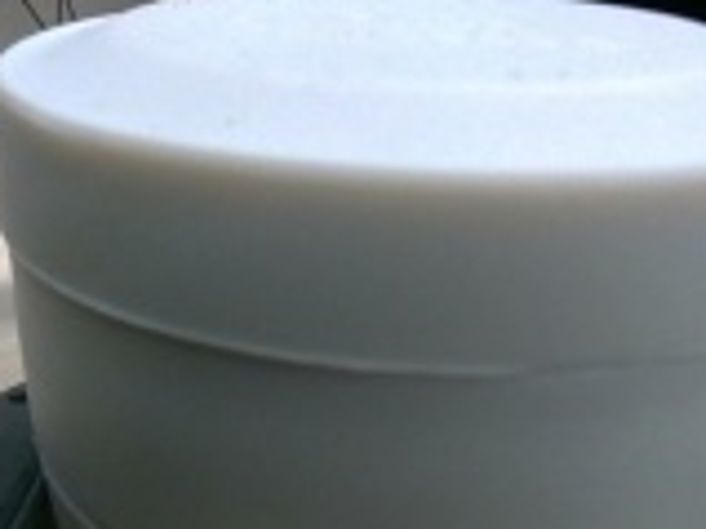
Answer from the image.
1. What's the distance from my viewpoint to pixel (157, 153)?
49 mm
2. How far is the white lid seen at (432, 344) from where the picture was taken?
48 mm
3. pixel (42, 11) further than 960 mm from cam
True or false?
True
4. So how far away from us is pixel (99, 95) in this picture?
56 mm
